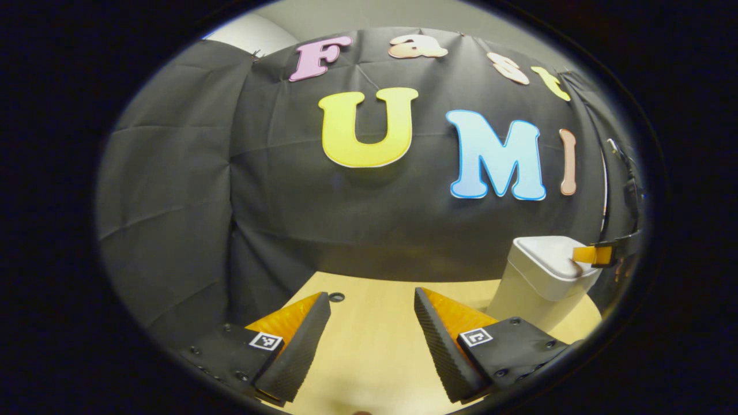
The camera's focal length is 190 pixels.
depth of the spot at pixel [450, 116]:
51 centimeters
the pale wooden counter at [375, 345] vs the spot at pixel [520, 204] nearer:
the pale wooden counter at [375, 345]
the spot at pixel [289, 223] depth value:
68 centimeters
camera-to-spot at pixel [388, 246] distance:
62 centimeters
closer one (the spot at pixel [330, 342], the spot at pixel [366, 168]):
the spot at pixel [330, 342]
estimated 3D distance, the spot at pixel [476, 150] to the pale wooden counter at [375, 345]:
72 centimeters
